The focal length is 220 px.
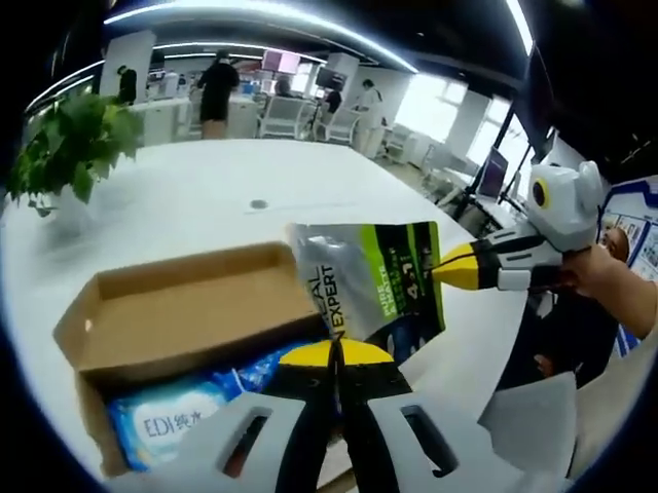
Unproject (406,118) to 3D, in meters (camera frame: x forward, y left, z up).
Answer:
(4.612, -1.750, 3.180)

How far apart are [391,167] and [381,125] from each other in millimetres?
879

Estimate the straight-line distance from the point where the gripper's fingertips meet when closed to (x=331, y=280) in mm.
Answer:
29

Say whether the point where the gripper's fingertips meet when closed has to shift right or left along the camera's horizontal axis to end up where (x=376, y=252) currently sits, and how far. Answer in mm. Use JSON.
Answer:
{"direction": "right", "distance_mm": 32}

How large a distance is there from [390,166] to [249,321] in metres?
4.414

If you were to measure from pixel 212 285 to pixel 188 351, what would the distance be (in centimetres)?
14.7

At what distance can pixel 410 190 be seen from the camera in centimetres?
87.6

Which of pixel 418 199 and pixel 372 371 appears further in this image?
pixel 418 199

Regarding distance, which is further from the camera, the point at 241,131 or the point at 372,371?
the point at 241,131

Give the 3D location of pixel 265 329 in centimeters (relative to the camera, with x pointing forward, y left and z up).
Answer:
(16.9, 6.1, -7.2)

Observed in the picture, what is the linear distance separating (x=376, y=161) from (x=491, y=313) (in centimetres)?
415.3

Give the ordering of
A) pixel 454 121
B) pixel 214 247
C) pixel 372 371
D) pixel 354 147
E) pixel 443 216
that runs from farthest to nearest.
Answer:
1. pixel 454 121
2. pixel 354 147
3. pixel 443 216
4. pixel 214 247
5. pixel 372 371

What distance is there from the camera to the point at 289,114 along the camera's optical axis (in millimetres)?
2299

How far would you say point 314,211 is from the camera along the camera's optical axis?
20.16 inches

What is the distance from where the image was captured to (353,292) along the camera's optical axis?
139 mm

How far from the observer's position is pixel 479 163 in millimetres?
3686

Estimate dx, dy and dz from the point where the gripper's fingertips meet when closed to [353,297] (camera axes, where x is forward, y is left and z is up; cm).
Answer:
(1.4, -1.3, 1.6)

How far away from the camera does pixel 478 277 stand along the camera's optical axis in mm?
160

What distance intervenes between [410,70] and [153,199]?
621.1 centimetres

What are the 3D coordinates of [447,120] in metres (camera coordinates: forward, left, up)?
(3.953, -2.558, 2.873)

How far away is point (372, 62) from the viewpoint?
15.049 ft

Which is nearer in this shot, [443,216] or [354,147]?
[443,216]

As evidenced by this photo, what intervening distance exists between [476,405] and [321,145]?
1.173 m

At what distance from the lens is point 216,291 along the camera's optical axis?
25.4cm

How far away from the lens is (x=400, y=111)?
15.339 feet

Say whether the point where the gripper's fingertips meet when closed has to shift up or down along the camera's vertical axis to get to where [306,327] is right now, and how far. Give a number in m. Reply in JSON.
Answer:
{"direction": "down", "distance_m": 0.031}

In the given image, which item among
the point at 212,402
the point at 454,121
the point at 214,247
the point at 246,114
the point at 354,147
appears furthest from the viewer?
the point at 454,121
